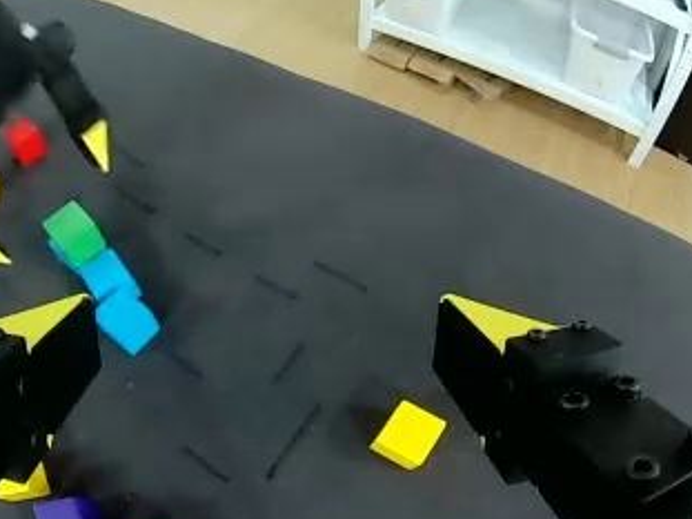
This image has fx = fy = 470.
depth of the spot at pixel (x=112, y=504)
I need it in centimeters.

24.4cm

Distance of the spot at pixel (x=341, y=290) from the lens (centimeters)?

33.6cm

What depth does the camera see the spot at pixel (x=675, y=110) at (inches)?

47.2in

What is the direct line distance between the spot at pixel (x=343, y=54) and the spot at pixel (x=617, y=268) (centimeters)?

142.6cm

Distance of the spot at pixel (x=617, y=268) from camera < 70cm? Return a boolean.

true

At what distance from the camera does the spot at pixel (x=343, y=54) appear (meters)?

1.548m

